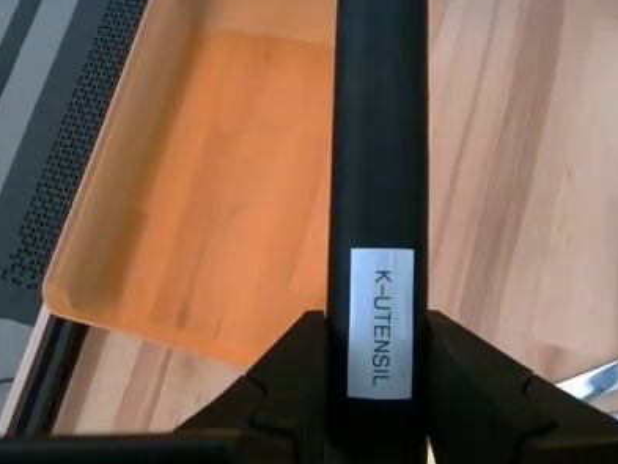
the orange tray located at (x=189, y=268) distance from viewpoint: 36.5 cm.
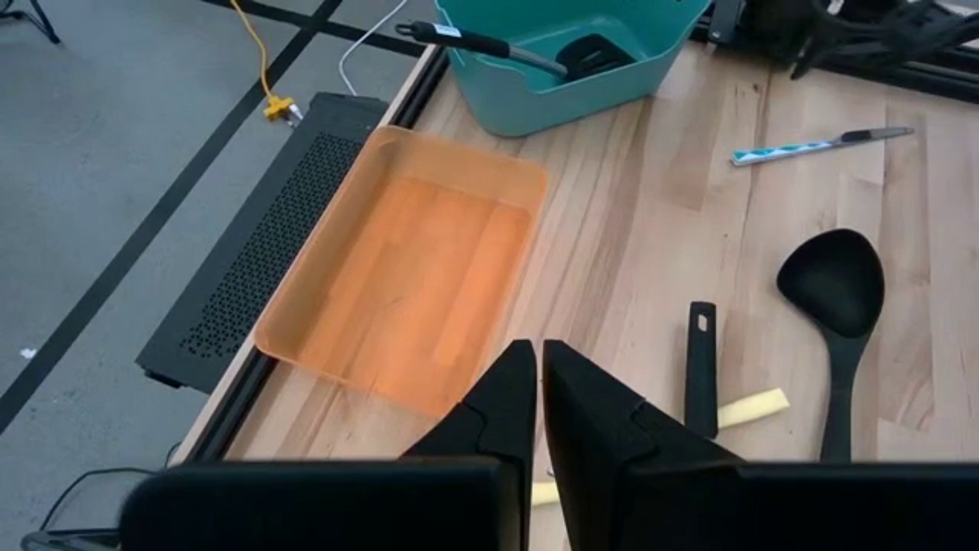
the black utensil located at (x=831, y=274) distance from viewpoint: 45.2 cm.
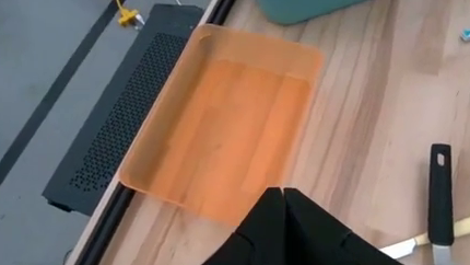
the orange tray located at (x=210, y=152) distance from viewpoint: 49.2 cm.
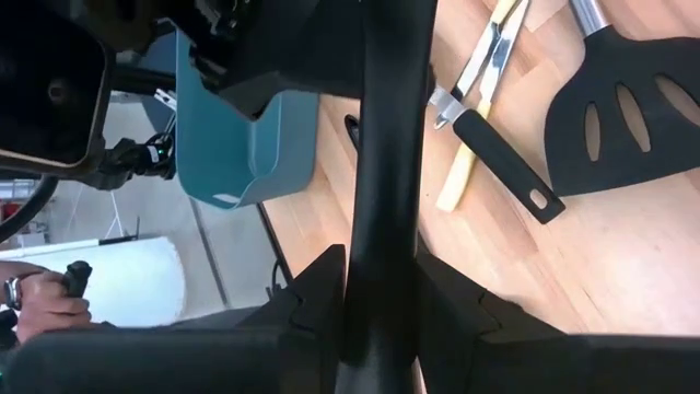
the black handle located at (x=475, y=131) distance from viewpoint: 31.5 cm.
